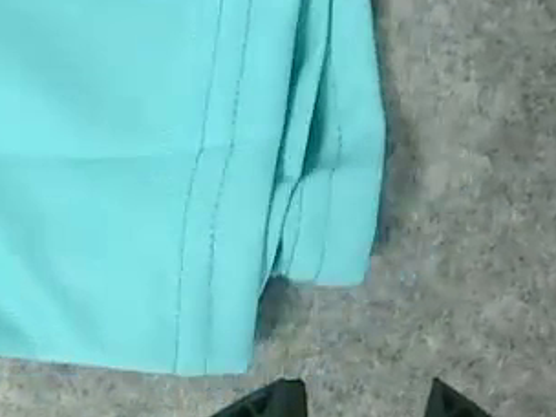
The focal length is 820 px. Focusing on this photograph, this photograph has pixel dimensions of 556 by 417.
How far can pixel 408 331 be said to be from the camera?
213 mm

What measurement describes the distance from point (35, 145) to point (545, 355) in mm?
141

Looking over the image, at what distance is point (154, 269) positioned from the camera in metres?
0.209

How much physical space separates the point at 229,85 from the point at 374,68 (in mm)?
35

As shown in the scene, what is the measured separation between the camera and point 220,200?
0.206 m

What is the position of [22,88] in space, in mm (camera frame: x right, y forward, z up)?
(-60, 207, 28)

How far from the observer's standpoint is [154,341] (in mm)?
209

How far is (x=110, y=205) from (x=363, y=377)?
0.257ft

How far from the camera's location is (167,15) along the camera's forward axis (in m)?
0.203

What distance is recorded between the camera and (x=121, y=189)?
21.0 cm

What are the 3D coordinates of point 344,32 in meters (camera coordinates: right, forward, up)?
(0.016, 0.200, 0.042)

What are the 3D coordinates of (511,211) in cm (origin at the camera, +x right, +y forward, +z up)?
(6.0, 20.7, -0.1)

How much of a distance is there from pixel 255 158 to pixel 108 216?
40 millimetres

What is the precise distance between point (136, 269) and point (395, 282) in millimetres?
66

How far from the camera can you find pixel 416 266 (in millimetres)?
210

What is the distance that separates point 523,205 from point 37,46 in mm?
125

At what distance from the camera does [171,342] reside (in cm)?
20.9

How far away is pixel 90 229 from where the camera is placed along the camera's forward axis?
0.695 feet
